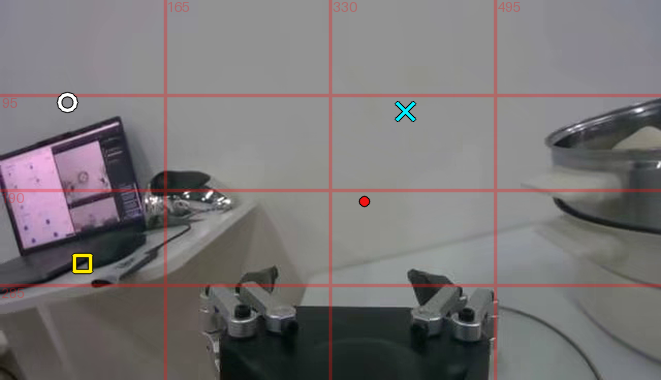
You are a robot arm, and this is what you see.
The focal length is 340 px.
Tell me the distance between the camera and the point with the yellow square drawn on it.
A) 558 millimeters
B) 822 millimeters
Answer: A) 558 millimeters
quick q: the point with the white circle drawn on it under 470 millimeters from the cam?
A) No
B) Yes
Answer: A) No
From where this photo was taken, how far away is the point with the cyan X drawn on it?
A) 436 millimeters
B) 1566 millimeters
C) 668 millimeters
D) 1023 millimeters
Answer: C) 668 millimeters
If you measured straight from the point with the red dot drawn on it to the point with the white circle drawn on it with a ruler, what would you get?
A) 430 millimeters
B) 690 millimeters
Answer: B) 690 millimeters
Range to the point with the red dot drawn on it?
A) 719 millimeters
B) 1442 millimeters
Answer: A) 719 millimeters
